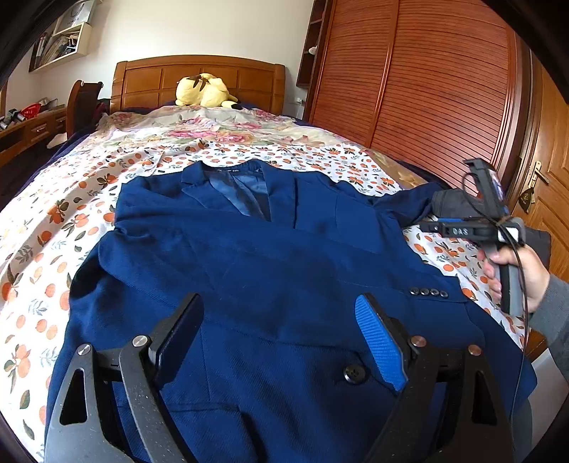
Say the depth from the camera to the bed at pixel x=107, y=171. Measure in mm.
349
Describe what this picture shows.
A garment is spread out on a bed with a patterned sheet, with black gripper fingers in the foreground and a hand holding a black device at the right.
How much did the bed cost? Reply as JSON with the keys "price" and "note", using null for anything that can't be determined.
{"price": null, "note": "The photo does not show what the bed cost, so I can't tell."}
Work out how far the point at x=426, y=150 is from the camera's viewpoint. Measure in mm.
731
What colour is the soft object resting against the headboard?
It is yellow.
